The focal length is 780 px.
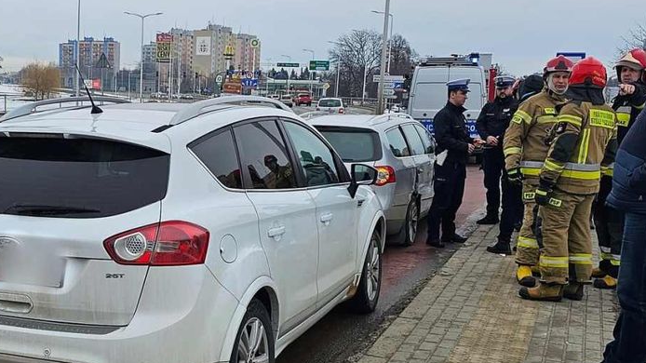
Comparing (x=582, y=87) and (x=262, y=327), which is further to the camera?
(x=582, y=87)

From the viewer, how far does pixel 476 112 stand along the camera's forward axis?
23.6 meters

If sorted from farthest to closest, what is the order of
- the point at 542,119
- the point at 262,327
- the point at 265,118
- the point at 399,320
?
the point at 542,119 → the point at 399,320 → the point at 265,118 → the point at 262,327

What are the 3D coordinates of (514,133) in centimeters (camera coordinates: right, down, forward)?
(182, -45, 749)

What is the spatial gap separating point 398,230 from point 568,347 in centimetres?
421

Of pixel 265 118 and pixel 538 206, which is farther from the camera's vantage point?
pixel 538 206

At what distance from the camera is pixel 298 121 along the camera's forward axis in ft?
18.7

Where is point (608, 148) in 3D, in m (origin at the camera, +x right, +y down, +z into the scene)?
(2.65, -0.30, 7.35)

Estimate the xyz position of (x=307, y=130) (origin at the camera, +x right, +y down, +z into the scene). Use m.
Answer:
(-0.12, -0.38, 5.81)

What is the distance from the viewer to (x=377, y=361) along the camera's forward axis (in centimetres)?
513

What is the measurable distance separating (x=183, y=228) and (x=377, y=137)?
571 centimetres

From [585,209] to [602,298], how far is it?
0.85m

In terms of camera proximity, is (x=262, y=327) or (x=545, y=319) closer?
(x=262, y=327)

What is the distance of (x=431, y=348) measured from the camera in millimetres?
5425

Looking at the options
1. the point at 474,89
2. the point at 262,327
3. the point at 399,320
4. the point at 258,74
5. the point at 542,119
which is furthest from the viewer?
the point at 258,74

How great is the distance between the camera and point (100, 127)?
399 centimetres

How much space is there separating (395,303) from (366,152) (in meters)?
2.46

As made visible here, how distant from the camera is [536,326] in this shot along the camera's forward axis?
20.0 ft

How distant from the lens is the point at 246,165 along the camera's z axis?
177 inches

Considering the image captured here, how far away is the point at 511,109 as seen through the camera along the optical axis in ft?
33.2

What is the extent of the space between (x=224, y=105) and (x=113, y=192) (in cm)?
131

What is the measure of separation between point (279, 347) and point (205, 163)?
49.4 inches

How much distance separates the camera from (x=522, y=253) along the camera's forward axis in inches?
292
